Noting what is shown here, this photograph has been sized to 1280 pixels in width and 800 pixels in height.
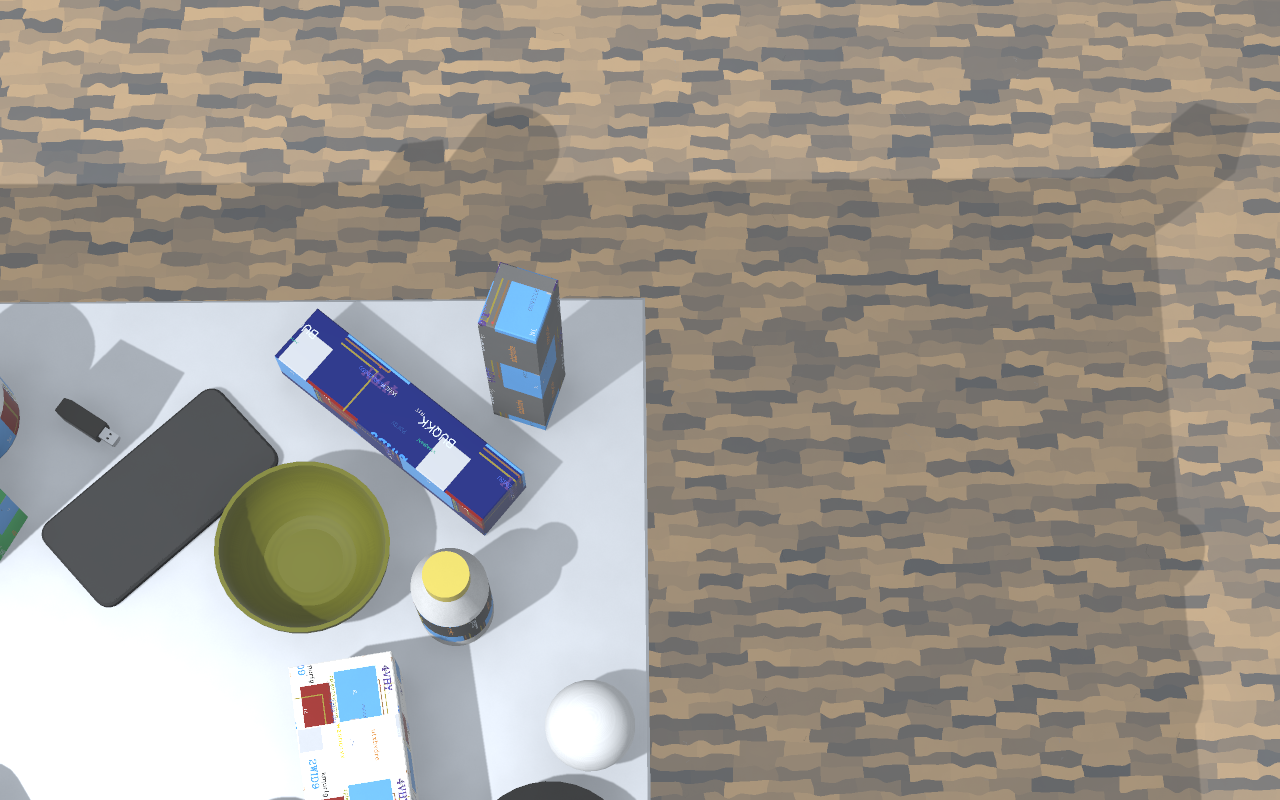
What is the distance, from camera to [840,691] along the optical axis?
95.99 inches

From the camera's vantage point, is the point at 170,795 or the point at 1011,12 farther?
the point at 1011,12

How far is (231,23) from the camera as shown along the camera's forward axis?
2664 millimetres

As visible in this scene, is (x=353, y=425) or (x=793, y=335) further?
(x=793, y=335)

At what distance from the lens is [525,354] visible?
1438 millimetres

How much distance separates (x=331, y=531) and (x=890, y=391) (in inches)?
43.07

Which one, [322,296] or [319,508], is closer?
[319,508]

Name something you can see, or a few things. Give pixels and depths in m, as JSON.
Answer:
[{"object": "ball", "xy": [590, 725], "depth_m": 1.470}, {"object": "bottle", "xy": [452, 596], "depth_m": 1.447}]

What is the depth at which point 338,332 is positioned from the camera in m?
1.57

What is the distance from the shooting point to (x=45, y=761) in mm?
1519

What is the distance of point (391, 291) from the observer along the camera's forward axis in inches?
101.10

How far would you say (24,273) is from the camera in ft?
8.44

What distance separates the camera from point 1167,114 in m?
2.64

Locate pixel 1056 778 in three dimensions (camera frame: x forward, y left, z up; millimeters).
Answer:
(2413, -436, -396)

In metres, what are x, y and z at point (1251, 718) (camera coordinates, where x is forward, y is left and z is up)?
(2.433, -0.646, -0.336)

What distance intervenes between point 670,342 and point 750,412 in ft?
0.39

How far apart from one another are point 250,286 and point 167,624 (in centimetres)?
106.5

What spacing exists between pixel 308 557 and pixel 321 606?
0.04m
